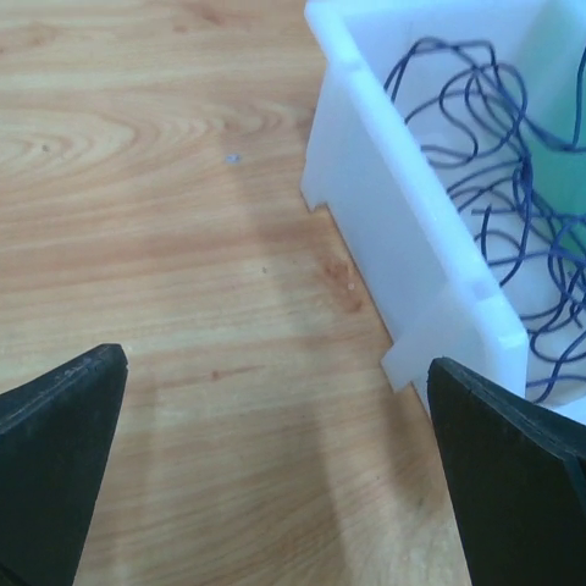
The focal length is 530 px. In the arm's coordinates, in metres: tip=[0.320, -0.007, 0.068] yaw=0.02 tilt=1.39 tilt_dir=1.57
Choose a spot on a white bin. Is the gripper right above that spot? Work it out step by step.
White bin: at (447, 310)
Spot straight below the gripper: (264, 421)
Gap right in the image: about 0.049 m
Gap up in the image: about 0.017 m
Image right, in the arm's axes = (cos(yaw), sin(yaw)) = (cos(0.02), sin(0.02)) = (1.000, 0.020)
Image up, in the arm's axes = (-sin(yaw), cos(yaw)) = (-0.020, 1.000)
Move = gap right * image right + gap up * image up = 0.049 * (1.000, 0.020) + 0.017 * (-0.020, 1.000) = (0.049, 0.018) m
Target = tip + move = (0.320, -0.007) + (0.049, 0.018) = (0.369, 0.011) m
Length of the move = sqrt(0.049^2 + 0.018^2) = 0.052 m
Lined up (within 0.02 m)? 0.052 >= 0.02, so no
